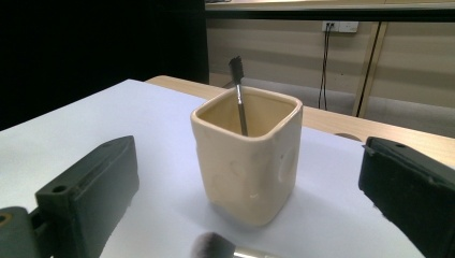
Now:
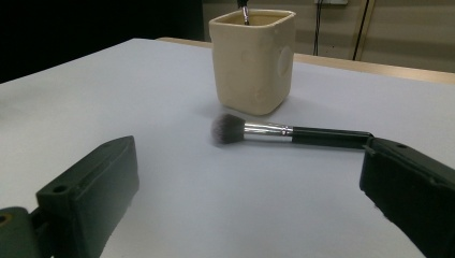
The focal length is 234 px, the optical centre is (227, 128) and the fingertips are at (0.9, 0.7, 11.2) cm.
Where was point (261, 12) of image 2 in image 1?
[258, 92]
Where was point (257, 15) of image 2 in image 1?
[253, 95]
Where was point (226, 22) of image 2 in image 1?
[213, 113]
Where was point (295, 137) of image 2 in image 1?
out of view
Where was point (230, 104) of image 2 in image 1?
[219, 205]
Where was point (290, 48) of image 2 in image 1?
[294, 147]
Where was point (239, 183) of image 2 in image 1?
out of view
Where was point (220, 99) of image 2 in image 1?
[208, 195]
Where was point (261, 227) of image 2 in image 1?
out of view
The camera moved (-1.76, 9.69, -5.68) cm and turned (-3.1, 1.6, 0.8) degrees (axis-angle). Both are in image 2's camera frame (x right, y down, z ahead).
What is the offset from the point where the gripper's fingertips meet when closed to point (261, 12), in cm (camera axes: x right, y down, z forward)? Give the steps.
In image 1: (258, 92)
Lens distortion: small
Without the rotation = (258, 92) rotated by (3.1, -1.6, -0.8) degrees = (251, 79)
Parallax in y = 79 − 12 = 67 px
Pixels from centre = 79 − 128 = -49 px
Depth = (focal length × move down − pixels from centre × move ahead) ÷ parallax = (234 × 9.69 − (-49) × (-5.68)) ÷ 67 = (2267.46 − 278.32) ÷ 67 = 1989.14 ÷ 67 = 29.7 cm
Right of the camera = (x − centre x) × depth ÷ focal length = (261 − 227) × 29.7 ÷ 234 = 4.3 cm
Down from the camera = (y − centre y) × depth ÷ focal length = (12 − 128) × 29.7 ÷ 234 = -14.7 cm
From the fingertips = (right, down, depth) − fingertips = (4.3, -14.7, 29.7) − (0.9, 0.7, 11.2) = (3.4, -15.4, 18.5) cm
Is that point where the fingertips would close? no
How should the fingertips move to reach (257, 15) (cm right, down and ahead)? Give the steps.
In image 1: (253, 95)
Lens distortion: small
Without the rotation = (253, 95) rotated by (3.1, -1.6, -0.8) degrees = (246, 82)
Parallax in y = 82 − 15 = 67 px
Pixels from centre = 82 − 128 = -46 px
Depth = (focal length × move down − pixels from centre × move ahead) ÷ parallax = (234 × 9.69 − (-46) × (-5.68)) ÷ 67 = (2267.46 − 261.28) ÷ 67 = 2006.18 ÷ 67 = 29.9 cm
Right of the camera = (x − centre x) × depth ÷ focal length = (257 − 227) × 29.9 ÷ 234 = 3.8 cm
Down from the camera = (y − centre y) × depth ÷ focal length = (15 − 128) × 29.9 ÷ 234 = -14.4 cm
From the fingertips = (right, down, depth) − fingertips = (3.8, -14.4, 29.9) − (0.9, 0.7, 11.2) = (2.9, -15.1, 18.7) cm
Is that point where the fingertips would close? no
